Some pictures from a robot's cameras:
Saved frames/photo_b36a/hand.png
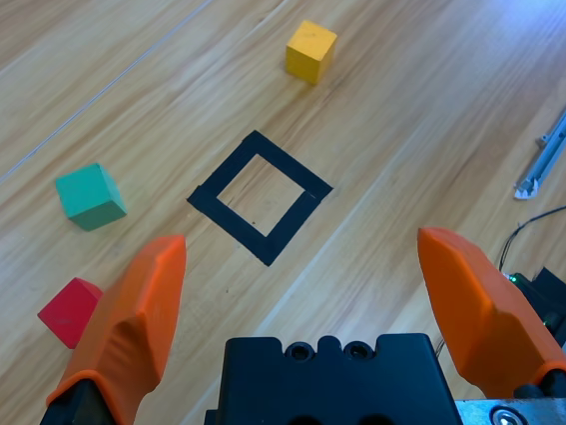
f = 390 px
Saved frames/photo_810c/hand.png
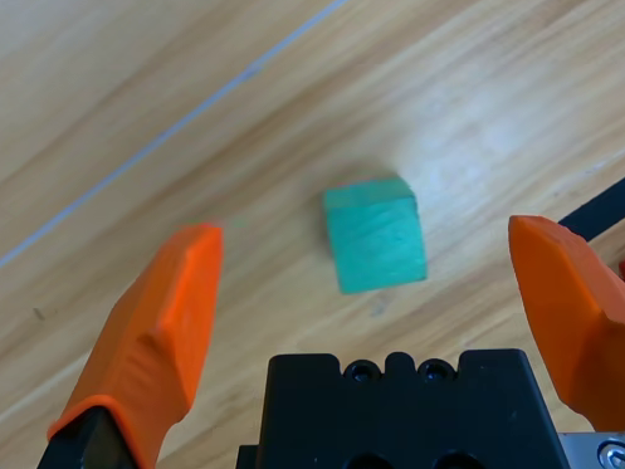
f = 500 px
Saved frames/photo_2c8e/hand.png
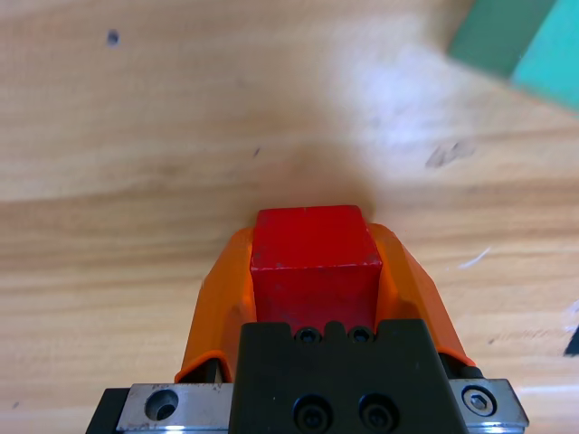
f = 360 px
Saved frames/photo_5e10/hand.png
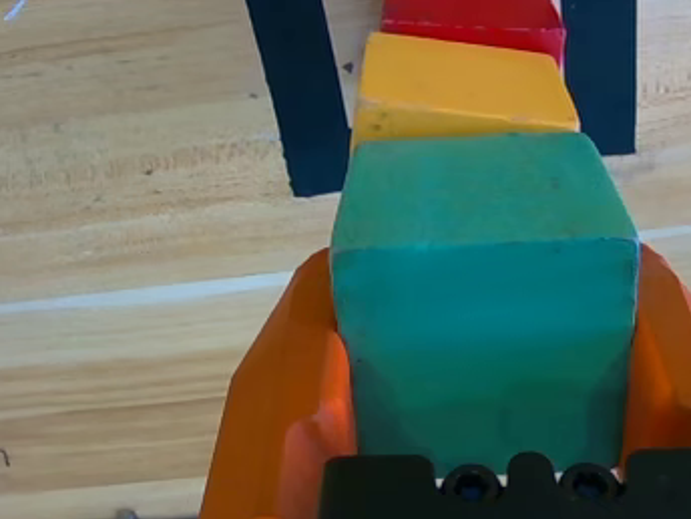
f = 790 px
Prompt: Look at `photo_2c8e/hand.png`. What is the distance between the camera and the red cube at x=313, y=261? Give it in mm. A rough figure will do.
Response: 111

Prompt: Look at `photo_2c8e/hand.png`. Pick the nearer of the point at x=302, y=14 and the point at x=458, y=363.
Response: point at x=458, y=363

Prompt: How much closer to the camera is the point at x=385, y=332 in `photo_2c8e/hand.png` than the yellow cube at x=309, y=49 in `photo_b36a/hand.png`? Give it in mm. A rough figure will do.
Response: 323

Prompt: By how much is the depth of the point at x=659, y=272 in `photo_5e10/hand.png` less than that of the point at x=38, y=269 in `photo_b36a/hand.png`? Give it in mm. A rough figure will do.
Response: 231

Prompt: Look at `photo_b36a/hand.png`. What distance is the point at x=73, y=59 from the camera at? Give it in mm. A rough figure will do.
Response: 430

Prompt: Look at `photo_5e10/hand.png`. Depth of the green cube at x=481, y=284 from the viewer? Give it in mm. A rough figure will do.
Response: 108

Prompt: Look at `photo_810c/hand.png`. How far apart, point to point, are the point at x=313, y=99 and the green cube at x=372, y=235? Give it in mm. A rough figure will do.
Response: 74

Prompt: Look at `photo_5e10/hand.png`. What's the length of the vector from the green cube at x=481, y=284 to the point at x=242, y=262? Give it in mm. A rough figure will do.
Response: 158

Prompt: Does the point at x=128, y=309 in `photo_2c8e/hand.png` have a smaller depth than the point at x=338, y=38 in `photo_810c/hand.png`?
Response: yes

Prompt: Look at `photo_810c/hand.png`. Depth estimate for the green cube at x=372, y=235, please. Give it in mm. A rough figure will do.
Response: 216

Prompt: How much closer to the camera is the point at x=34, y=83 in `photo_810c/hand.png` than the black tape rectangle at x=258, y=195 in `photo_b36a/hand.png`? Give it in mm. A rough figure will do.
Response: 147

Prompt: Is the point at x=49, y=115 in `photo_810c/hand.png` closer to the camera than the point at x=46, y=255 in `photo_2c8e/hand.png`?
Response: no

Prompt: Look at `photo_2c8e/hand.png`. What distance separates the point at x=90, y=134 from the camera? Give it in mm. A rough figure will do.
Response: 129

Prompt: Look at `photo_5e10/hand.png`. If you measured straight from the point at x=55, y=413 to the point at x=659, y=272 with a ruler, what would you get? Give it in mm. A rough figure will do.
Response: 247

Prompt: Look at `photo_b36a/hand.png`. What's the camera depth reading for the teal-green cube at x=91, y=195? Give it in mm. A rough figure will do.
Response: 334

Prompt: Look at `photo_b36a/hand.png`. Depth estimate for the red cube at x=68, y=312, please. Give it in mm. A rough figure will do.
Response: 302

